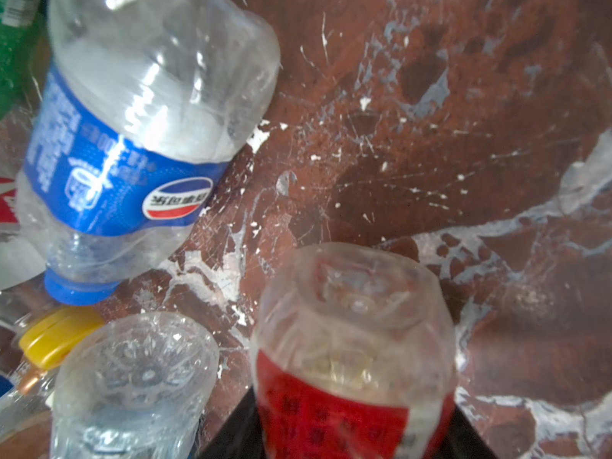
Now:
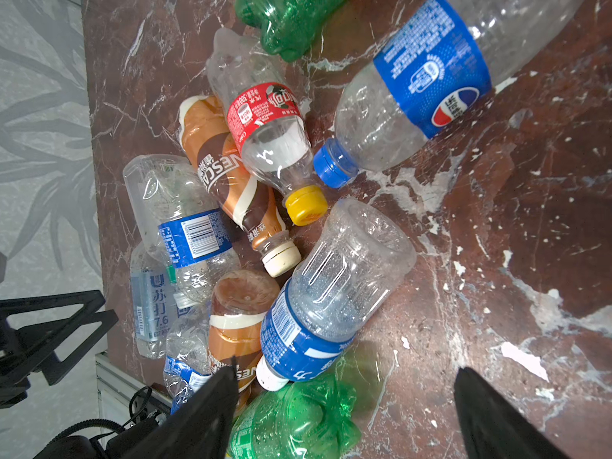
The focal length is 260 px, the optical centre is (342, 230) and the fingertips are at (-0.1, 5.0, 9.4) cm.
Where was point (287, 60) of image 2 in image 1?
out of view
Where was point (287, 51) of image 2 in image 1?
out of view
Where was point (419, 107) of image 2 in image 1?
[111, 222]
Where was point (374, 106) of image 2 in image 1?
[49, 226]
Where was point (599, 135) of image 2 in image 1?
[364, 198]
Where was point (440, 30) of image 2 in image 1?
[66, 121]
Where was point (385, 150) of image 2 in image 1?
[111, 266]
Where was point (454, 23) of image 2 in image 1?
[79, 113]
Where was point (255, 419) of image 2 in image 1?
out of view
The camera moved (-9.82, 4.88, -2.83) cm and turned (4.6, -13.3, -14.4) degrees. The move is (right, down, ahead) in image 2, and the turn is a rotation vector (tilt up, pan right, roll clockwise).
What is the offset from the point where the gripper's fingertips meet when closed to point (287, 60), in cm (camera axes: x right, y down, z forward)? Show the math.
In image 1: out of view, so can't triangulate
Depth: about 22.4 cm
Right of the camera: about -4.7 cm
Down from the camera: about -13.8 cm
Offset = (right, down, depth) - fingertips = (-4.7, -13.8, 22.4) - (-0.1, 5.0, 9.4) = (-4.6, -18.8, 13.0) cm
Would closing now pinch that exact spot? no
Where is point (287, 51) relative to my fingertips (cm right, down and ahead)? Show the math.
In image 1: out of view, so can't triangulate
Depth: about 21.2 cm
Right of the camera: about -4.5 cm
Down from the camera: about -13.8 cm
Offset = (right, down, depth) - fingertips = (-4.5, -13.8, 21.2) - (-0.1, 5.0, 9.4) = (-4.4, -18.8, 11.8) cm
Would closing now pinch that exact spot? no
